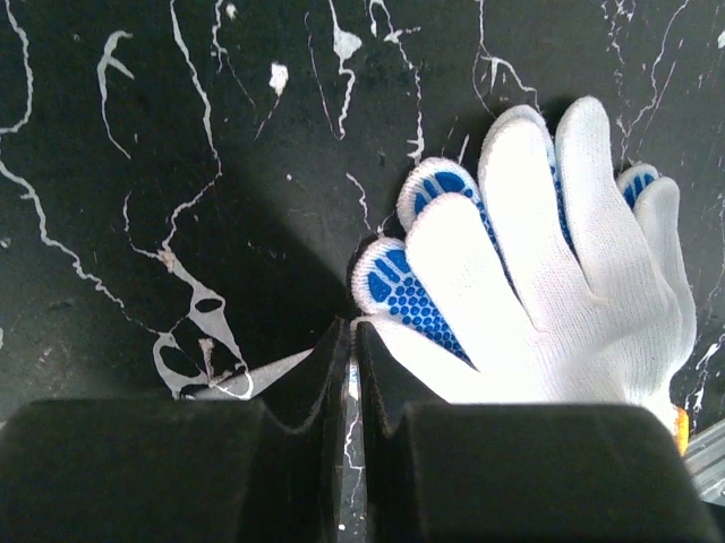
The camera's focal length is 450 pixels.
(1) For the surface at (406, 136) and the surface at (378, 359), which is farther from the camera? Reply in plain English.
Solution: Of the surface at (406, 136) and the surface at (378, 359), the one with the larger depth is the surface at (406, 136).
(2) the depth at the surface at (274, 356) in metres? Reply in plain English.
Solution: The distance between the lens and the surface at (274, 356) is 0.145 m.
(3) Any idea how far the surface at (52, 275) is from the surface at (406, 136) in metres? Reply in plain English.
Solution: Measured point to point, the surface at (52, 275) and the surface at (406, 136) are 0.105 m apart.
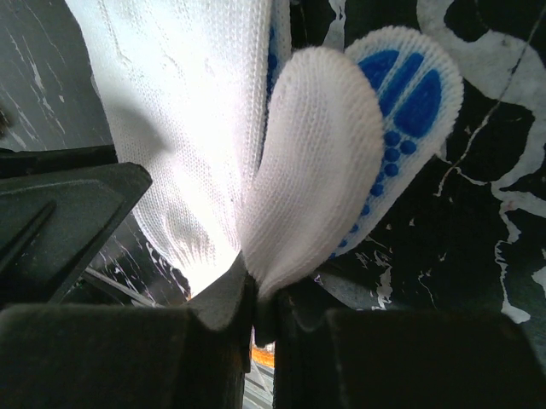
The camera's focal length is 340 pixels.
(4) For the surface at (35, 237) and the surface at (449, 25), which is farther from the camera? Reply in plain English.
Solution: Of the surface at (35, 237) and the surface at (449, 25), the one with the larger depth is the surface at (35, 237).
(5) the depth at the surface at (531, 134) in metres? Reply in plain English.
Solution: The distance between the lens and the surface at (531, 134) is 0.072 m.
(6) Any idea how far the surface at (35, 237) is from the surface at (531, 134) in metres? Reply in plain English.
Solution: Measured point to point, the surface at (35, 237) and the surface at (531, 134) are 0.162 m apart.
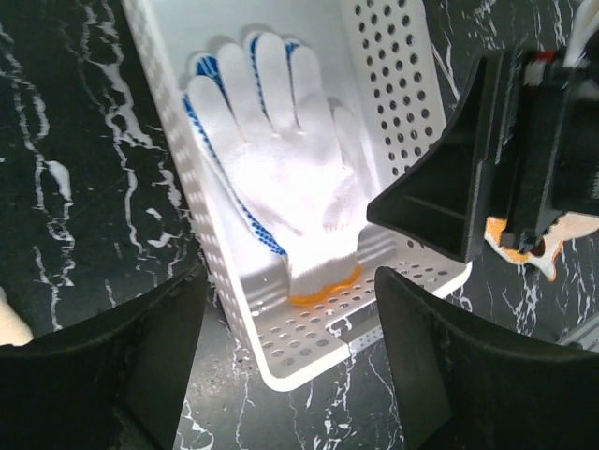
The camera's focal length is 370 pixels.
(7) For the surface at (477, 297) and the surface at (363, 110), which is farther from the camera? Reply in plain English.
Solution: Of the surface at (477, 297) and the surface at (363, 110), the one with the larger depth is the surface at (477, 297).
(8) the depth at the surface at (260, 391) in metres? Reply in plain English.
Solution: The distance between the lens and the surface at (260, 391) is 0.319 m.
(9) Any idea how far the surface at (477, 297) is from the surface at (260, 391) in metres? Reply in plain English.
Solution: Measured point to point, the surface at (477, 297) and the surface at (260, 391) are 0.299 m apart.
